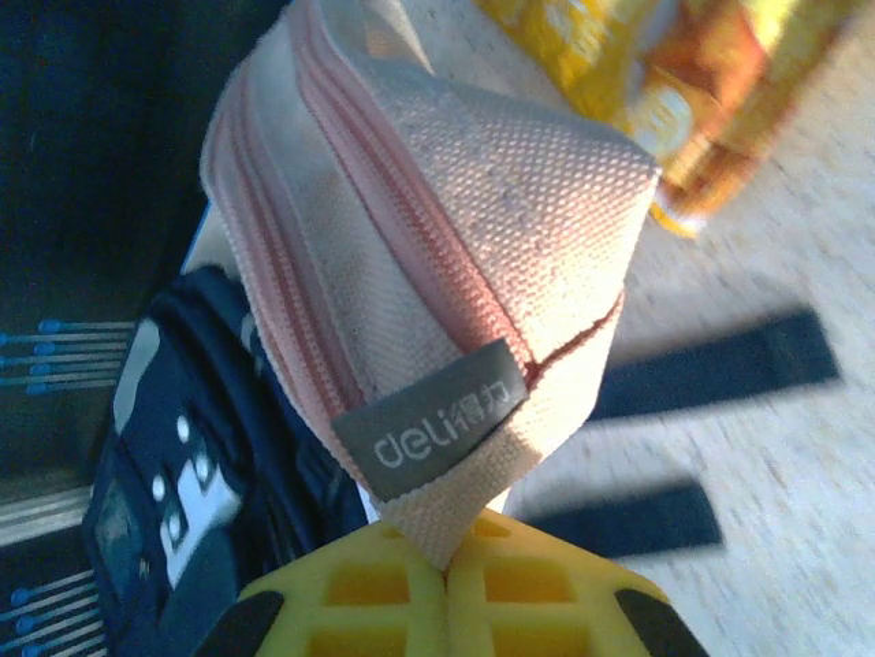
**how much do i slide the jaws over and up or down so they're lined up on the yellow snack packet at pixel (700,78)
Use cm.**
Right by 7.5 cm, up by 7.0 cm

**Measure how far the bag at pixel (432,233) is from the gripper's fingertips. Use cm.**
5.4 cm

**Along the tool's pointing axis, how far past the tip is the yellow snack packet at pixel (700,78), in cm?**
10.7 cm

